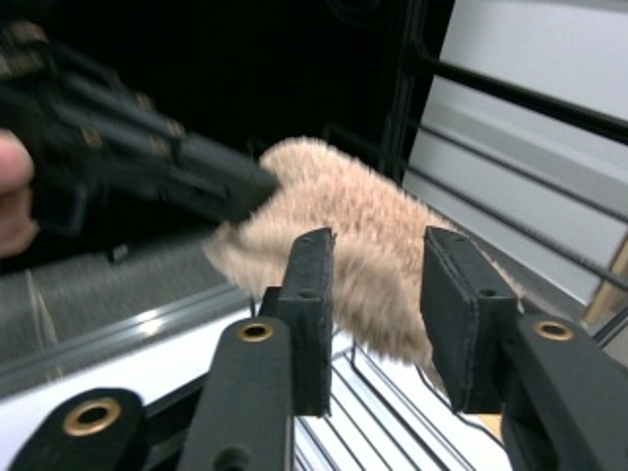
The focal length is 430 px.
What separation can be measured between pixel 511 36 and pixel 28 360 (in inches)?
65.82

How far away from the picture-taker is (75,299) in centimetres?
139.9

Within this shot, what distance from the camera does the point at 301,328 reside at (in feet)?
0.249

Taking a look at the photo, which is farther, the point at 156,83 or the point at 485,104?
the point at 485,104

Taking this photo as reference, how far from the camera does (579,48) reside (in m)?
1.100

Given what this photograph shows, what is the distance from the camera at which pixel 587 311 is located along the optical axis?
1.302m

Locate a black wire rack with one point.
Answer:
[564,236]

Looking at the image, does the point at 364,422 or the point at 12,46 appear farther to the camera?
the point at 364,422

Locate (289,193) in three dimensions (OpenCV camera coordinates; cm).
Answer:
(-1.0, -1.7, 17.8)

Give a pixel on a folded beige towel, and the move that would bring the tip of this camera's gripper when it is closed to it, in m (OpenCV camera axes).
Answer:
(360,224), offset (0.002, -0.011, 0.057)

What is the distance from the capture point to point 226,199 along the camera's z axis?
16.9 centimetres

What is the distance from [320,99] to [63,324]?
3.489ft

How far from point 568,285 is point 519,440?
1.509 metres

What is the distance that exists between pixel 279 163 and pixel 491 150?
4.701 ft

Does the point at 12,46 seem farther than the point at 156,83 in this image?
No

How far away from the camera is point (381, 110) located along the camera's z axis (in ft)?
4.522

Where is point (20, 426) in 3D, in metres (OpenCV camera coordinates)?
(-0.245, 0.161, 0.373)

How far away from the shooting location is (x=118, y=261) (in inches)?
61.45

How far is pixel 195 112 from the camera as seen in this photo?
1.260 meters
